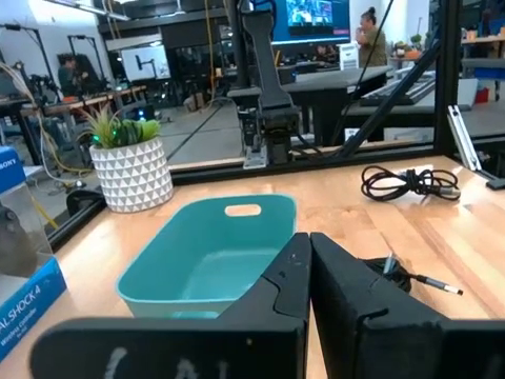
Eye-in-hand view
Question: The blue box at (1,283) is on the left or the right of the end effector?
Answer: left

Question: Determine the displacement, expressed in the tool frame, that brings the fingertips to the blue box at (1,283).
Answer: 29.5 centimeters to the left, 15.1 centimeters down, 19.8 centimeters forward

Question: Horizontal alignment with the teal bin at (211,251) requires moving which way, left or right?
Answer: left

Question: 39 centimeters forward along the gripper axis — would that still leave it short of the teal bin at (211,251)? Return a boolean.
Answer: False

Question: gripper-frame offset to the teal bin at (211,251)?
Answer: 9.8 centimeters to the left, 17.4 centimeters down, 30.7 centimeters forward

